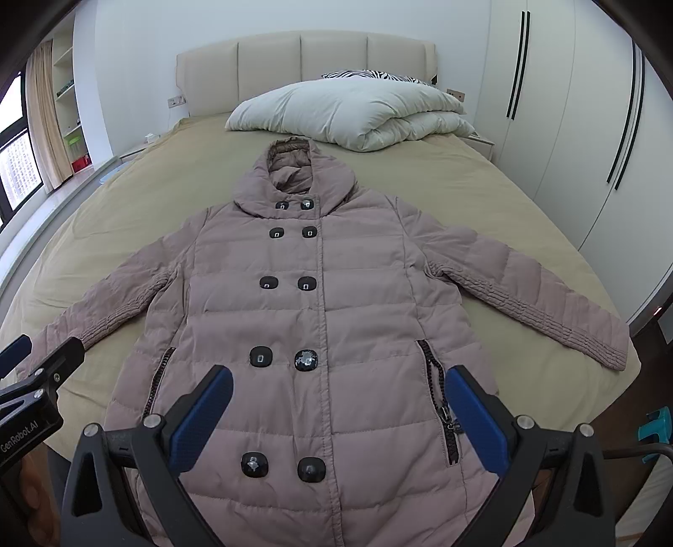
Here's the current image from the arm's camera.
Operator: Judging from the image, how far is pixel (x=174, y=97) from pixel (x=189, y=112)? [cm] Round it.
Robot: 24cm
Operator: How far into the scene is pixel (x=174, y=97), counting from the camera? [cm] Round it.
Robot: 114cm
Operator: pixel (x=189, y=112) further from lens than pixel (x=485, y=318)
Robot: Yes
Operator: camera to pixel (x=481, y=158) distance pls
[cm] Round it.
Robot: 76cm
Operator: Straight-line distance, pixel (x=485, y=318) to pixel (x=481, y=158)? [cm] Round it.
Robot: 78cm
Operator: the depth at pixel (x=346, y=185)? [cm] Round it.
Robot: 43cm
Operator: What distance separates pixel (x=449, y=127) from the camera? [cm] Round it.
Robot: 89cm
